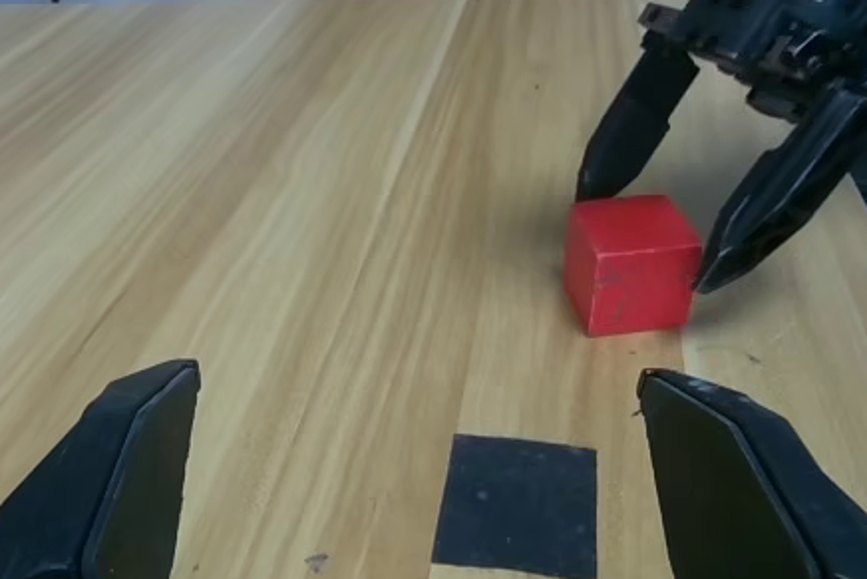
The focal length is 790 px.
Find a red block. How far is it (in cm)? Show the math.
Pixel: (635, 253)
Endpoints: (566, 270), (701, 258)
Size in the image = sqrt((701 - 566)^2 + (270 - 258)^2) = 136 px
Actual size ≈ 5.2 cm
Distance = focal length * actual size / size in the image = 790 * 5.2 / 136 = 30.2 cm
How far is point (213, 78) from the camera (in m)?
0.594
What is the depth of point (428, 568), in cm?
23.7
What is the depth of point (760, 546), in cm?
8.7
